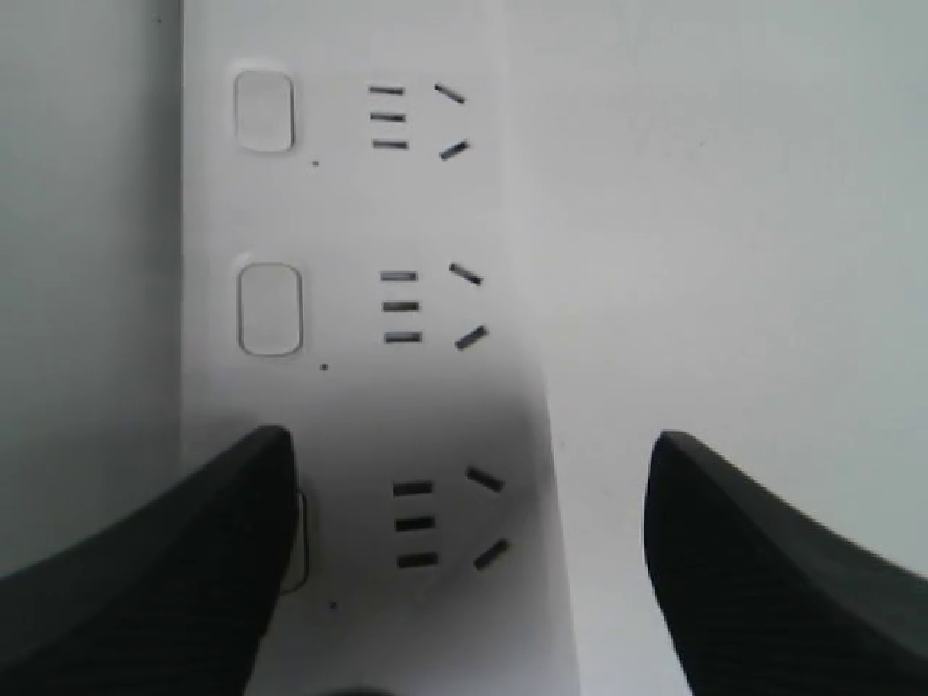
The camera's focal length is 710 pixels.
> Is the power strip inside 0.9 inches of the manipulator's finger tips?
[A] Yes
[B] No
[B] No
